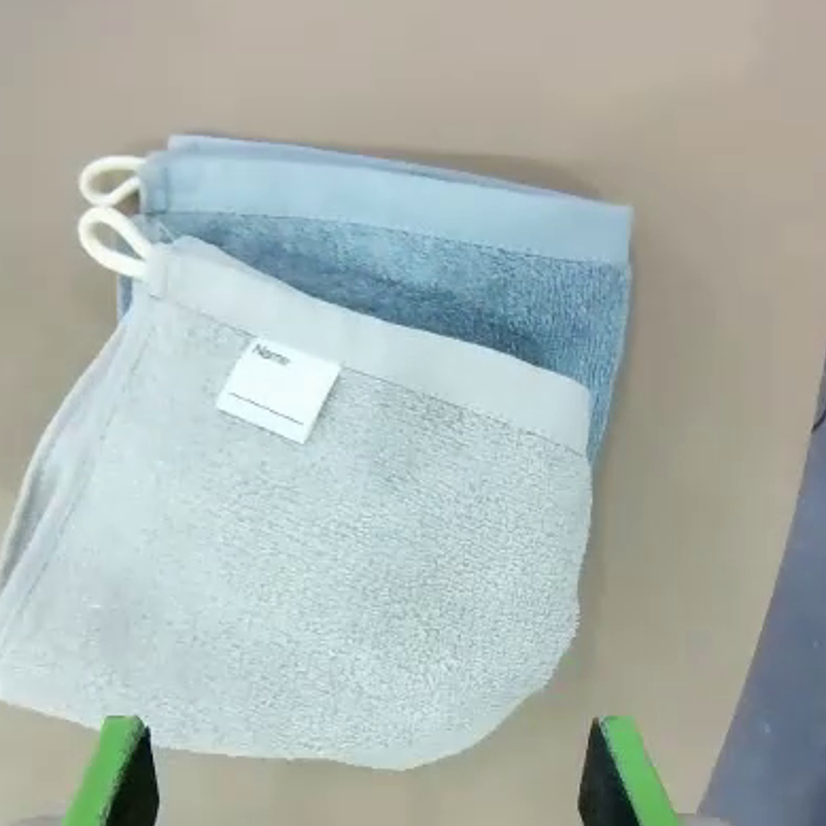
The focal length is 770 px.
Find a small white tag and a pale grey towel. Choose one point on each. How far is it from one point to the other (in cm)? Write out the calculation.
Small white tag: pixel (279, 391), depth ≈ 22.5 cm
Pale grey towel: pixel (296, 559), depth ≈ 22.3 cm
Difference in the image plane ≈ 5.0 cm
Depth difference = 22.5 - 22.3 = 0.2 cm
Straight-line distance = √(difference in the image plane² + depth difference²) = √(5.0² + 0.2²) = 5.0 cm
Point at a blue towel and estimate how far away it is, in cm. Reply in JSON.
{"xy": [438, 249], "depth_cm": 23.4}
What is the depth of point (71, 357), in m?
0.283
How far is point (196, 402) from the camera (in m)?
0.228
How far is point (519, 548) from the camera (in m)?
0.214
